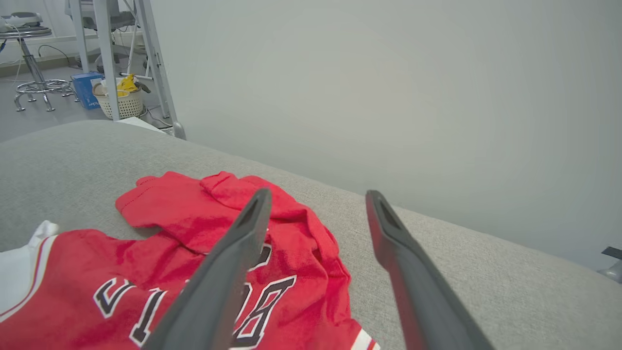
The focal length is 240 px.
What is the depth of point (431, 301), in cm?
6.3
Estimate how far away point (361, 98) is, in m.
0.486
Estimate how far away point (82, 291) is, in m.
0.172
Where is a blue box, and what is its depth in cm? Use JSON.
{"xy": [85, 80], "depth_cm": 139.3}
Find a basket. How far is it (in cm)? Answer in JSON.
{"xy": [130, 101], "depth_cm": 132.6}
